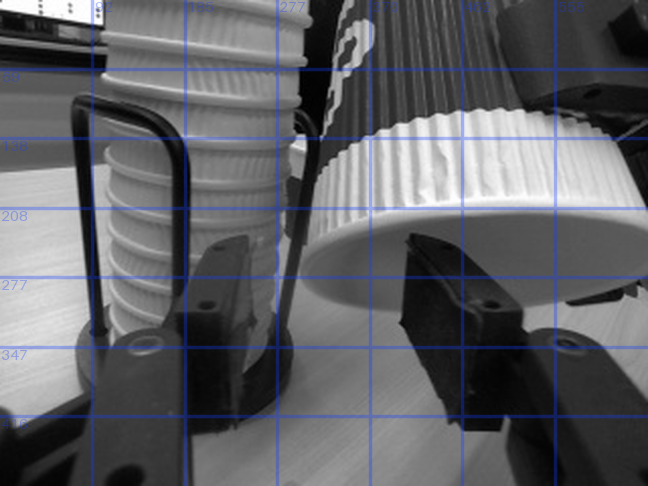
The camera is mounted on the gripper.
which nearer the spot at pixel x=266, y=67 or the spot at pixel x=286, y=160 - the spot at pixel x=266, y=67
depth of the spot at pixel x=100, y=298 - 20.4 cm
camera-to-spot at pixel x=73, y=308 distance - 24.3 cm
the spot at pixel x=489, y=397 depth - 7.7 cm
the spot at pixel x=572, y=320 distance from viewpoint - 33.9 cm
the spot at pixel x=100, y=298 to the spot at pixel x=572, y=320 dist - 32.1 cm
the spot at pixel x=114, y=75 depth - 15.2 cm
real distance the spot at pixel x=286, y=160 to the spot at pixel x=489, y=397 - 13.0 cm
